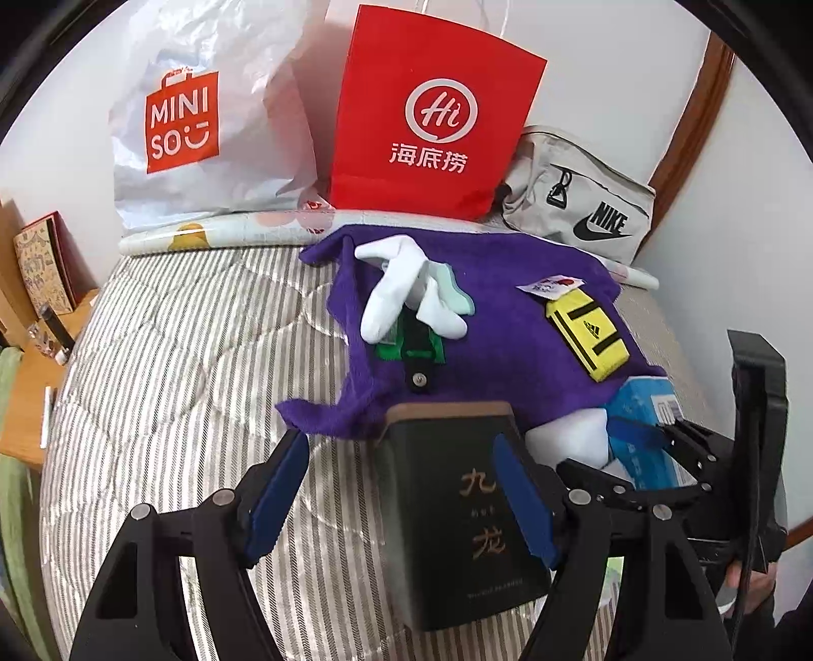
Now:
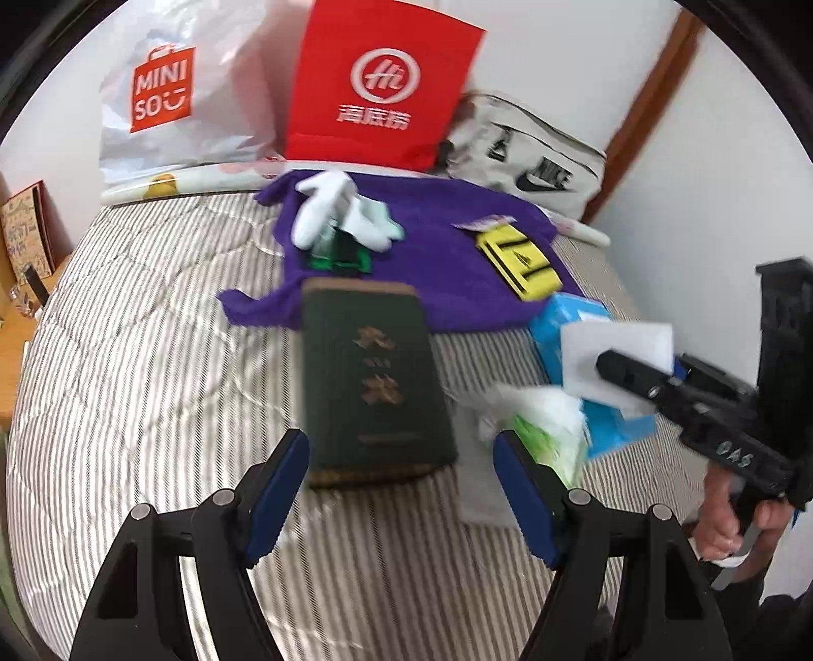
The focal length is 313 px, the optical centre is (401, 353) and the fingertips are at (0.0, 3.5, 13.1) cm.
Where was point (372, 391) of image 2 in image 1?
[481, 547]
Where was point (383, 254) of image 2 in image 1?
[458, 340]
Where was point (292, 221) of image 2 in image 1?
[359, 306]
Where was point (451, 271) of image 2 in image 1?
[523, 349]
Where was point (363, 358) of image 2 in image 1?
[470, 511]
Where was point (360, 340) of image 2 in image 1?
[465, 490]
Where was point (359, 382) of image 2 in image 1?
[469, 540]
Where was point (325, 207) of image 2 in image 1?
[401, 294]
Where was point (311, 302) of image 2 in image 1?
[403, 434]
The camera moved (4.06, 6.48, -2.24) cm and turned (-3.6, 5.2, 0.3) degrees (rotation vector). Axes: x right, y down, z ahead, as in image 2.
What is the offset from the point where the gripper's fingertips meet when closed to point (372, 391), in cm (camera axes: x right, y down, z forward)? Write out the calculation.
In image 1: (481, 547)
Lens distortion: too large to triangulate
Estimated depth: about 15.7 cm
Right of the camera = (x - centre x) * depth / focal length = (372 - 401) * 15.7 / 313 = -1.5 cm
Down from the camera = (y - centre y) * depth / focal length = (391 - 353) * 15.7 / 313 = 1.9 cm
Offset = (right, down, depth) - fingertips = (-1.5, 1.9, 15.7) - (0.0, 3.5, 13.1) = (-1.5, -1.6, 2.6) cm
Between the fingers? no
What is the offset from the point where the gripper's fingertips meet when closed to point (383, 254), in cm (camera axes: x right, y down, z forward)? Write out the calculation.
In image 1: (458, 340)
Lens distortion: small
With the camera's turn undone = (458, 340) rotated by (3.6, -5.2, -0.3) degrees = (429, 320)
Parallax in y = 320 - 254 = 66 px
Pixels from centre = 320 - 353 = -33 px
Depth = (focal length * move down - pixels from centre * move ahead) / parallax = (313 * 6.48 - (-33) * (-2.24)) / 66 = (2028.24 - 73.92) / 66 = 1954.32 / 66 = 29.6 cm
Right of the camera: about -1.8 cm
Down from the camera: about -9.7 cm
Offset = (right, down, depth) - fingertips = (-1.8, -9.7, 29.6) - (0.0, 3.5, 13.1) = (-1.8, -13.2, 16.5) cm
Between the fingers? no
